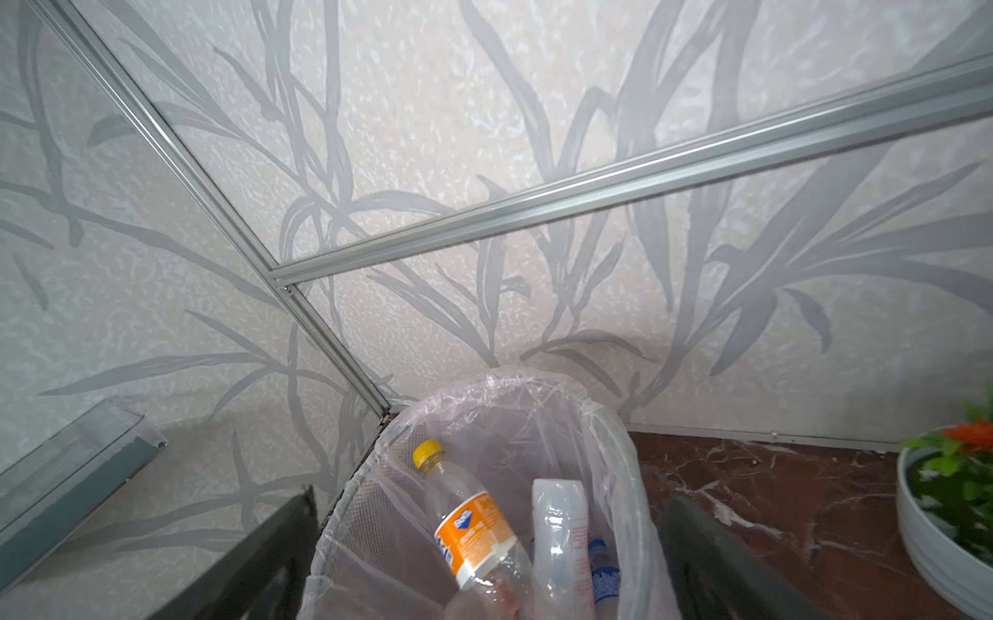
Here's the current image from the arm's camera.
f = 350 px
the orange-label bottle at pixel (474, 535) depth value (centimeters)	29.8
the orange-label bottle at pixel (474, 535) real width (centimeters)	6.0
